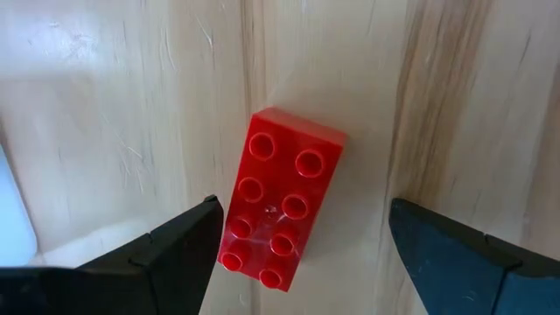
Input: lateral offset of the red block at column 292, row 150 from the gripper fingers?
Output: left: 0.3 inches
